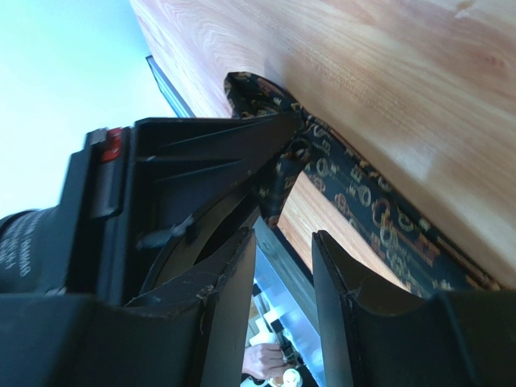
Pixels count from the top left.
Query: Could you estimate how far the patterned fabric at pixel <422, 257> is from the fingertips of the gripper in cm? A rough figure will do.
Result: My estimate: 6 centimeters.
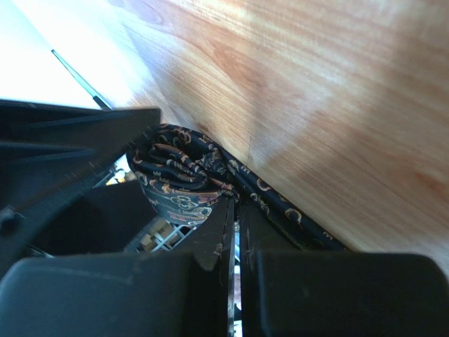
Query: Could you estimate how far the patterned fabric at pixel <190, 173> is from the fingertips of the gripper in cm? A rough figure will do.
Result: My estimate: 3 centimeters.
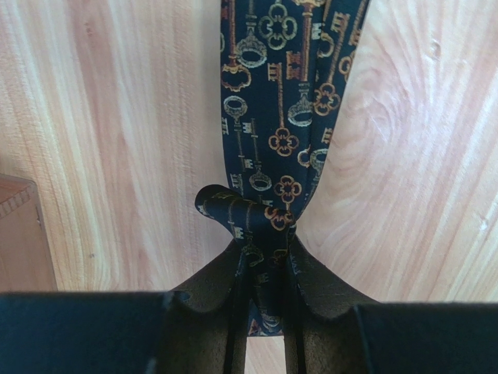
Query: Could you estimate how far the doubled fabric at pixel <288, 38> is from the fingertips of the gripper in cm? A rough figure will do.
Result: My estimate: 8 centimeters.
